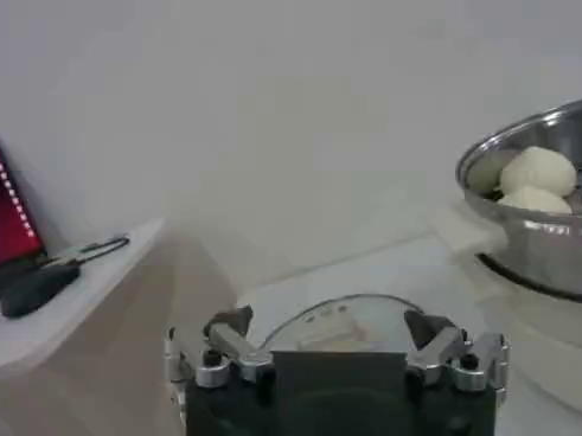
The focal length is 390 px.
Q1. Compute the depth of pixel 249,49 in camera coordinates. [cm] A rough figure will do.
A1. About 66 cm

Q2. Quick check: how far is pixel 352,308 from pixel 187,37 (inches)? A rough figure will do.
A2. About 21 in

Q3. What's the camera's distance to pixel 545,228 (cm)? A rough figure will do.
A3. About 27 cm

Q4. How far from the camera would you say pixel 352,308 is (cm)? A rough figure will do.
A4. About 63 cm

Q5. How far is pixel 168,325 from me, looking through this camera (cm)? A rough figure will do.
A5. About 89 cm

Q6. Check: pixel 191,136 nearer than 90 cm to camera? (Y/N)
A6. Y

